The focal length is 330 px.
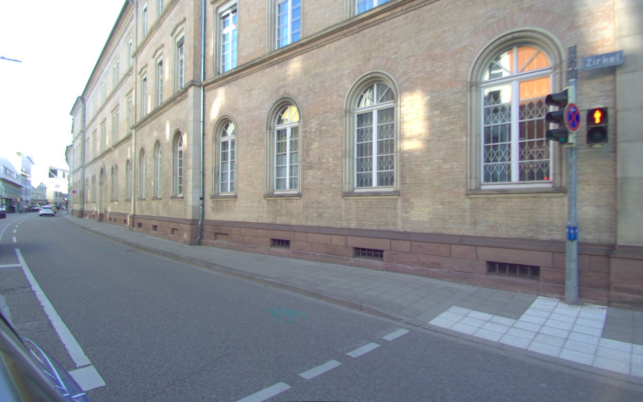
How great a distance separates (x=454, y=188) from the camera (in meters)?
6.68

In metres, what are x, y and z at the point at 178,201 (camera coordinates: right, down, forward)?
(-5.67, 0.05, 13.70)

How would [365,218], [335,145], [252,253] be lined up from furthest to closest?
[252,253], [335,145], [365,218]

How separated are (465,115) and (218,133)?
8.68 meters

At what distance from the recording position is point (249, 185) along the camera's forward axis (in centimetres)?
1078

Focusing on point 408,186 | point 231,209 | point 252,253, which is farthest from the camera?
point 231,209

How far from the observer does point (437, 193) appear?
685cm

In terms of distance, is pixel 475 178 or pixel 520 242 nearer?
pixel 520 242

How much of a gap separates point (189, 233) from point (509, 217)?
10289 mm

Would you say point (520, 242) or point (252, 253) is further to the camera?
point (252, 253)

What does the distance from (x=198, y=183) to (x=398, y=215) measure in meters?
8.15

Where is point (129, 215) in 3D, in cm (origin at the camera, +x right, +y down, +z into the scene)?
(-1191, 99, 2132)

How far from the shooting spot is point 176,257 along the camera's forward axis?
1011 centimetres

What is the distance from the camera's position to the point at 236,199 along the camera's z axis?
1122 cm

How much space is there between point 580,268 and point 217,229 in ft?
33.0

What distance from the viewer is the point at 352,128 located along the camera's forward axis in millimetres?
8379

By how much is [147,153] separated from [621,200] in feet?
60.6

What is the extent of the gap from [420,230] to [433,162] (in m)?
1.41

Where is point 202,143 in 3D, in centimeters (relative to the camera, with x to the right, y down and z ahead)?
(-428, -207, 1254)

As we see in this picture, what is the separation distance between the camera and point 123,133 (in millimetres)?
23397

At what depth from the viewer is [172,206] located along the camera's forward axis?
1426 cm

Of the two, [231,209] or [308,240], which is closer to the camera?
[308,240]

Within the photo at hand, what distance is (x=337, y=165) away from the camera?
8.55m
